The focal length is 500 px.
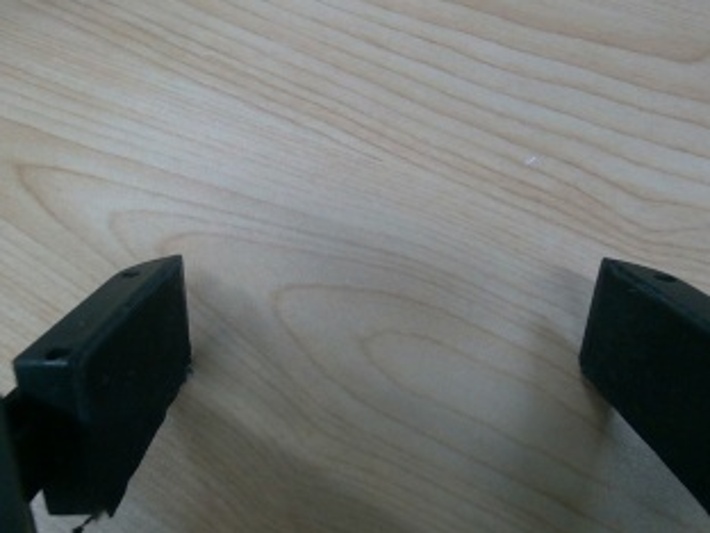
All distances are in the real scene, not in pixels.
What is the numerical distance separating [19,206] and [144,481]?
2.94 inches

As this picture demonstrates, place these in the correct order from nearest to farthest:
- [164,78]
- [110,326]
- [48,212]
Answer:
1. [110,326]
2. [48,212]
3. [164,78]

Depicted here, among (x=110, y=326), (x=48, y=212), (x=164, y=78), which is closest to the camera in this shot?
(x=110, y=326)

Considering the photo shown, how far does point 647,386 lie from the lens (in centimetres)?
7.7

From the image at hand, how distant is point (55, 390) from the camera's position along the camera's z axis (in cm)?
5.9

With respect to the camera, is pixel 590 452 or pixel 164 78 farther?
pixel 164 78

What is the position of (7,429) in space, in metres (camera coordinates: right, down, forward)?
(-0.039, 0.019, 0.054)

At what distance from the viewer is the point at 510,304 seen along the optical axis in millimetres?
109

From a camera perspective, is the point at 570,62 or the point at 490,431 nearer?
the point at 490,431

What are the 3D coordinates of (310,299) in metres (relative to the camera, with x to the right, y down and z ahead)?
(-0.010, 0.007, 0.108)

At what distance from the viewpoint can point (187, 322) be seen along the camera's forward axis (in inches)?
3.98

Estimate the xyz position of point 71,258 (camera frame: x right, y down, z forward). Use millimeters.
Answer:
(-65, -2, 111)

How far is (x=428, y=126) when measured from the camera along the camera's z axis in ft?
0.43

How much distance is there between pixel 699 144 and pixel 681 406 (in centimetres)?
9.1

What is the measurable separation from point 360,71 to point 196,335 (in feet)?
0.28

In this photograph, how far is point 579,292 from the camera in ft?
0.36

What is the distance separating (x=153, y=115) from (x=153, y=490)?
9.4 cm

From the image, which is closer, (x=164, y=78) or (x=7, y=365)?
(x=7, y=365)

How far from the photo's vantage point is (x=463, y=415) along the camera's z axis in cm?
9.8

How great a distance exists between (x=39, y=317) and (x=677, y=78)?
176 millimetres

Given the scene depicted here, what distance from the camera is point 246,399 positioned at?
0.322ft

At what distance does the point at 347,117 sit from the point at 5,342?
0.10 m

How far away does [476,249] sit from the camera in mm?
115
